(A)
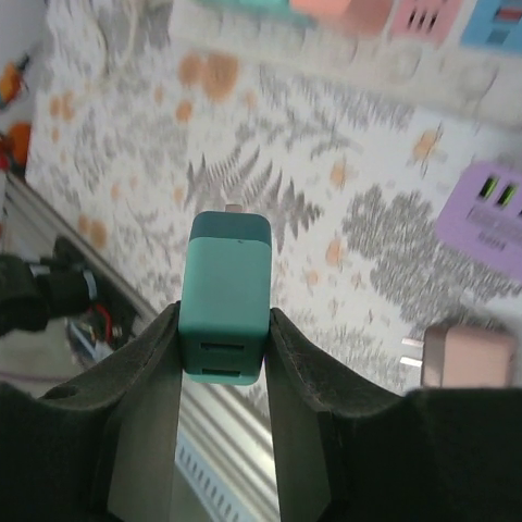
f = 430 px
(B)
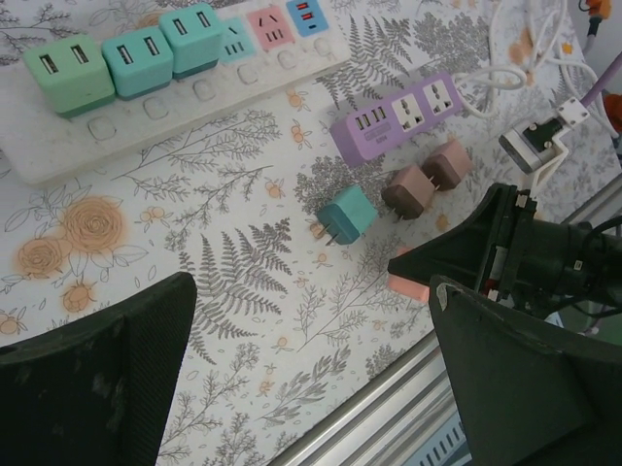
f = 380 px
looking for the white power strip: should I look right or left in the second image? Left
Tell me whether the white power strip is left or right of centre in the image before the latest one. Right
